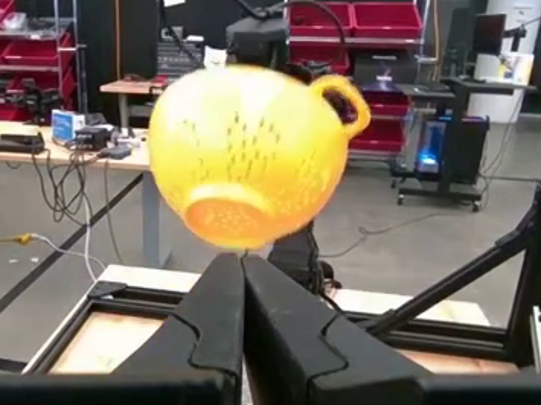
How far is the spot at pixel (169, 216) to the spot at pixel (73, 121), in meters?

1.38 m

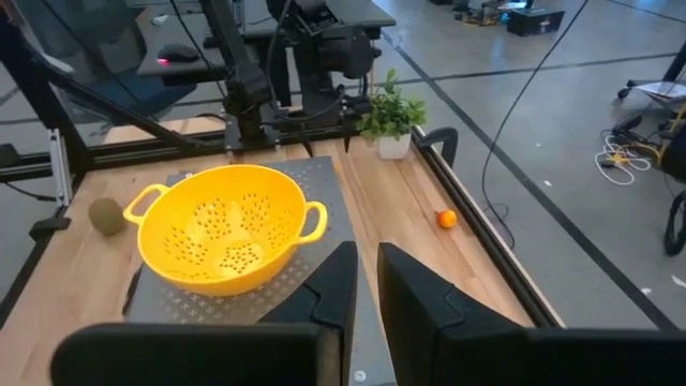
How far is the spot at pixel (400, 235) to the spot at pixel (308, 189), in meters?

0.21 m

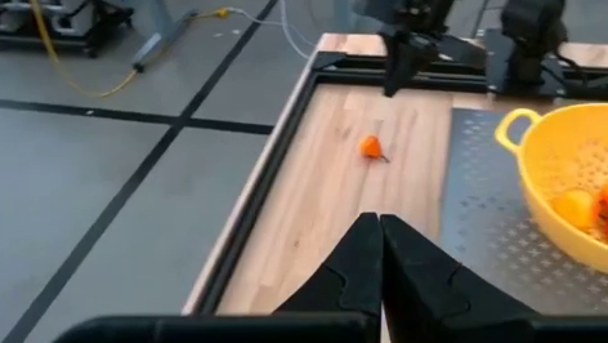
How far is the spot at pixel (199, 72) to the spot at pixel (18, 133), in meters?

0.97 m

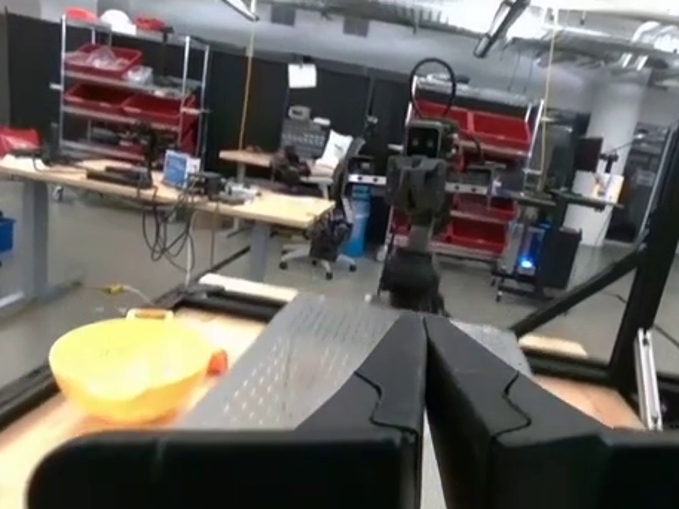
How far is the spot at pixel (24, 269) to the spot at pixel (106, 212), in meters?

2.05 m

